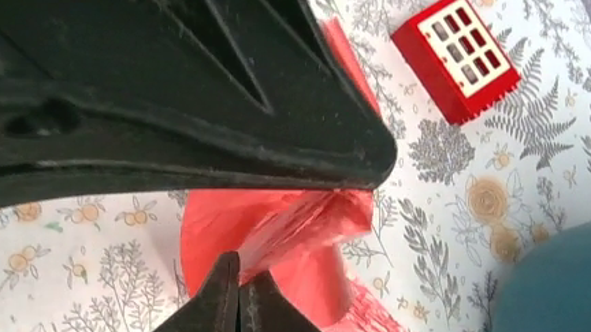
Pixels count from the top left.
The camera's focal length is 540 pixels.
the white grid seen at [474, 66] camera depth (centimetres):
44.8
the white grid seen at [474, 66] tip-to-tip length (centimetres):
7.4
